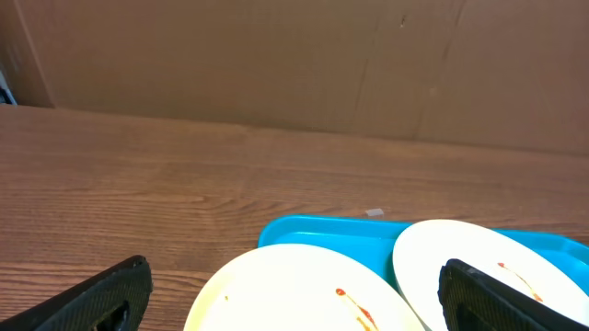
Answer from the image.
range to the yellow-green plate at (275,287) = 27.1 cm.
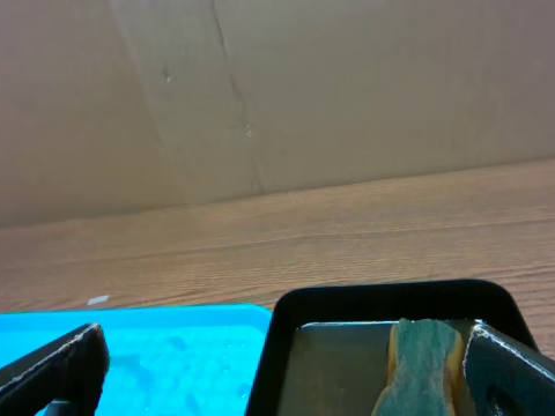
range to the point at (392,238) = 45.4 cm.
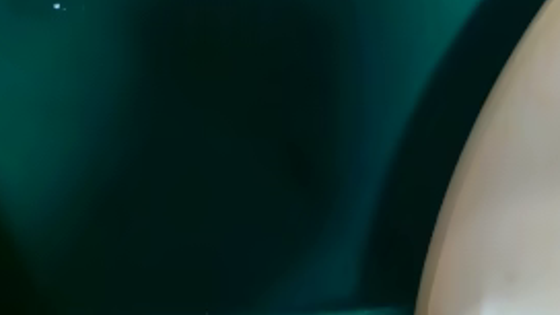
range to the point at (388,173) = 10.1 cm.
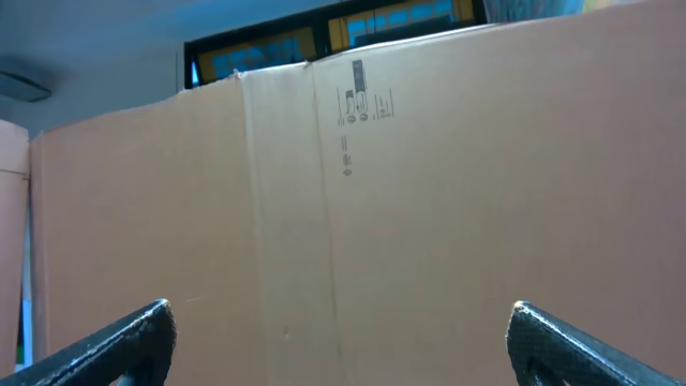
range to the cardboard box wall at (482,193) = 60.3 cm.
